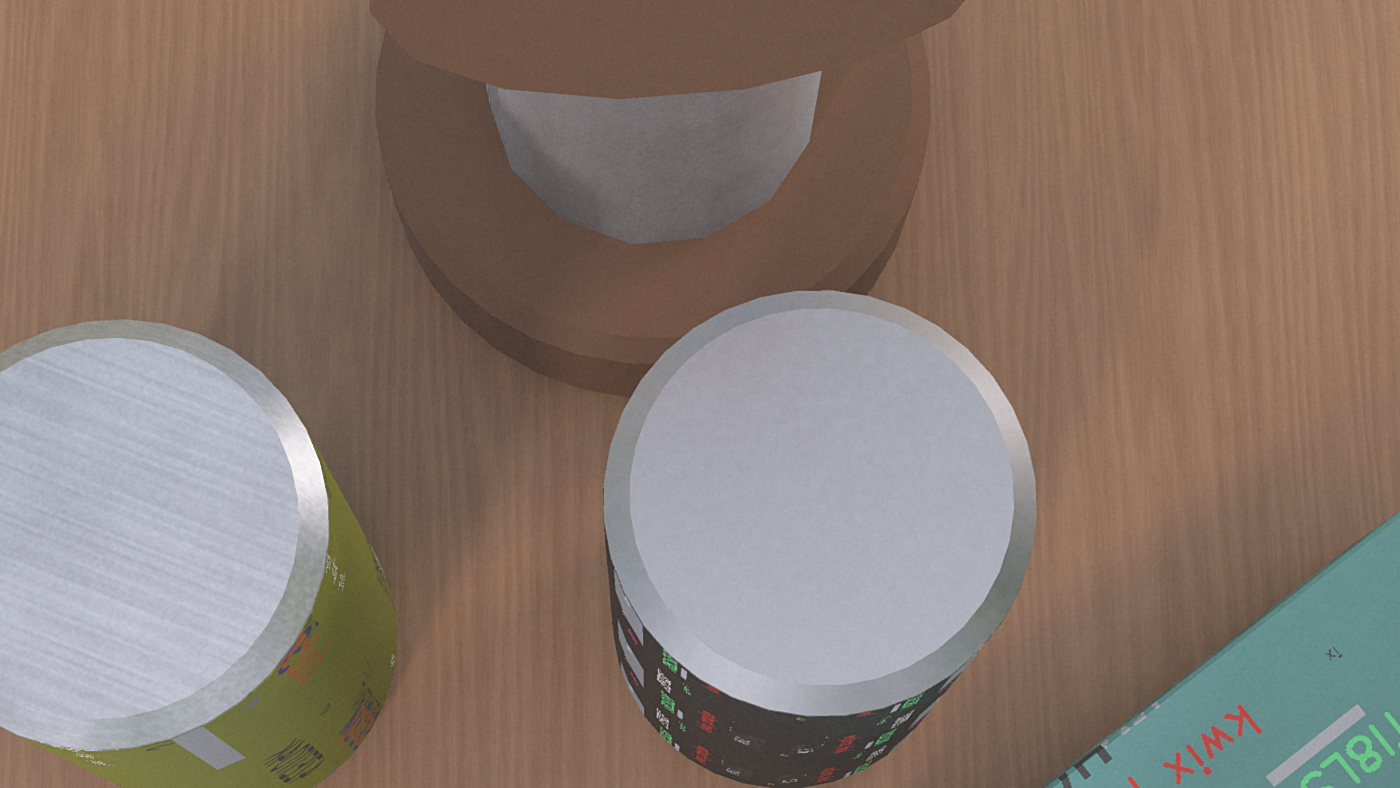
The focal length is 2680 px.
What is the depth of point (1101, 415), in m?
0.533
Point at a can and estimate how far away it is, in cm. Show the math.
Location: (810, 533)
Endpoints: (633, 394), (965, 667)
Span in the image = √((965 - 633)² + (667 - 394)²) = 430 px
Real span ≈ 6.5 cm
Distance = focal length · real span / span in the image = 2680 · 6.5 / 430 = 40.5 cm
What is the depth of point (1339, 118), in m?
0.549
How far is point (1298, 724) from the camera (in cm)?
47.3
